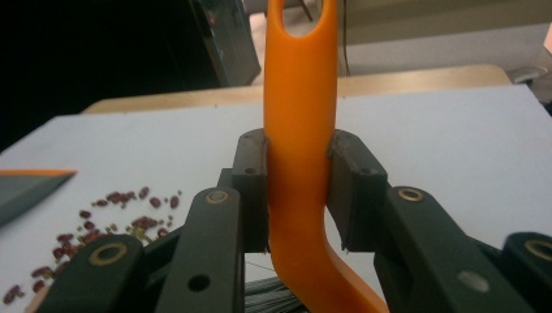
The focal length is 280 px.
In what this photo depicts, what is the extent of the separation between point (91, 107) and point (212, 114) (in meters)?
0.377

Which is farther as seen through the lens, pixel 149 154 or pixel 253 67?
pixel 253 67

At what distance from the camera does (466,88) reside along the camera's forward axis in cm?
36.4

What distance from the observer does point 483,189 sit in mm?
222

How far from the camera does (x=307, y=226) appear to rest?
0.093m

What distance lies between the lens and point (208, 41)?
1.501 metres

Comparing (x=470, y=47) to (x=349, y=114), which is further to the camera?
(x=470, y=47)

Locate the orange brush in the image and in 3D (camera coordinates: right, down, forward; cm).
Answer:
[300, 131], at (0.7, -0.8, 8.6)

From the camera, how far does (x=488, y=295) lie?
4.4cm

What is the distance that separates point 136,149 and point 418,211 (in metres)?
0.421

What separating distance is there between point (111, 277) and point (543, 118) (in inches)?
14.22

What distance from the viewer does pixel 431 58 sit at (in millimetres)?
1535

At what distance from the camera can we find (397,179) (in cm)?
25.2

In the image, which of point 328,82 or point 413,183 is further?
point 413,183

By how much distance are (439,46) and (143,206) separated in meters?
1.703

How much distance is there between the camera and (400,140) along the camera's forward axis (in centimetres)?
29.2

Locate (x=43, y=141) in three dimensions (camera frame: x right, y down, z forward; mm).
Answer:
(-427, -27, 517)

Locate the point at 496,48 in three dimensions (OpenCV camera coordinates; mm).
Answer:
(1205, -584, 1530)
